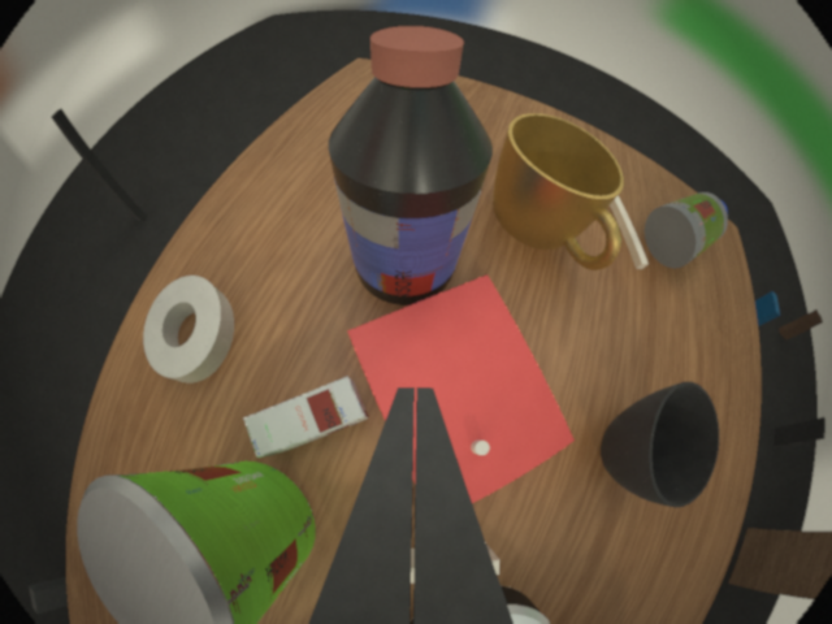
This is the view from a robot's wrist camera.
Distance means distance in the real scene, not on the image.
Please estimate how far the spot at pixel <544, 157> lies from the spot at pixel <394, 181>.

Roughly 18 centimetres

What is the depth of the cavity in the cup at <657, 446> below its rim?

Roughly 6 centimetres

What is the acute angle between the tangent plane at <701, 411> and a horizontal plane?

Roughly 87°

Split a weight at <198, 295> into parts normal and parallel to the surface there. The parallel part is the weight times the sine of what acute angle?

Roughly 0°

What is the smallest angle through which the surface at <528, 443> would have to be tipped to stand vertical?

Roughly 90°

